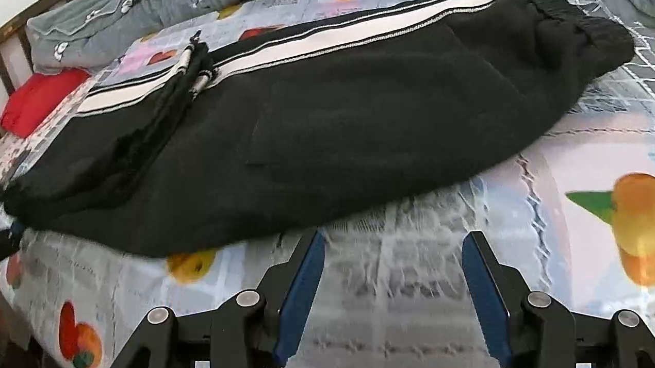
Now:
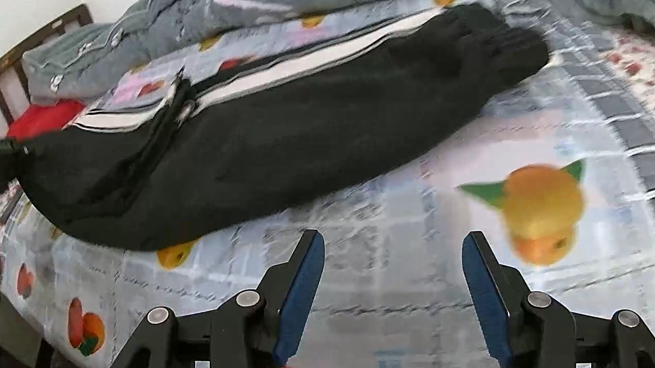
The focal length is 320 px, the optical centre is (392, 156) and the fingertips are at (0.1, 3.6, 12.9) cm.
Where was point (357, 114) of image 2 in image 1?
[415, 100]
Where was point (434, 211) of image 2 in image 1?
[542, 225]
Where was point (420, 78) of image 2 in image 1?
[495, 63]
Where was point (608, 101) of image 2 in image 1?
out of view
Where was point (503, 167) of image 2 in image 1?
[606, 174]
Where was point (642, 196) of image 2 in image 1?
out of view
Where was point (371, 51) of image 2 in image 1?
[429, 26]
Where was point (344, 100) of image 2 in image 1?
[397, 81]
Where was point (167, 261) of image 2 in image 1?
[181, 272]
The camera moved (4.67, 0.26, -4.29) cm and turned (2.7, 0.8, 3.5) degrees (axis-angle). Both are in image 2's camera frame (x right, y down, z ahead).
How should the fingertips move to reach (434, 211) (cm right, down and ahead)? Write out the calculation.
Same point in image 1: (542, 225)
Lens distortion: too large to triangulate
Estimated depth ≈ 18.1 cm
Right of the camera = (x - centre x) × depth / focal length = (434 - 392) × 18.1 / 320 = 2.4 cm
Down from the camera = (y - centre y) × depth / focal length = (211 - 156) × 18.1 / 320 = 3.1 cm
Offset = (right, down, depth) - fingertips = (2.4, 3.1, 18.1) - (0.1, 3.6, 12.9) = (2.3, -0.5, 5.2) cm
If I closed now, would that point be between the fingertips? no
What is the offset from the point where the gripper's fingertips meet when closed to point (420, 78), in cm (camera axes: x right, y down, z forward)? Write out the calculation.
Same point in image 1: (495, 63)
Lens distortion: too large to triangulate
Estimated depth ≈ 26.1 cm
Right of the camera = (x - centre x) × depth / focal length = (420 - 392) × 26.1 / 320 = 2.3 cm
Down from the camera = (y - centre y) × depth / focal length = (78 - 156) × 26.1 / 320 = -6.4 cm
Offset = (right, down, depth) - fingertips = (2.3, -6.4, 26.1) - (0.1, 3.6, 12.9) = (2.2, -10.0, 13.2) cm
If I closed now, would that point be between the fingertips? no
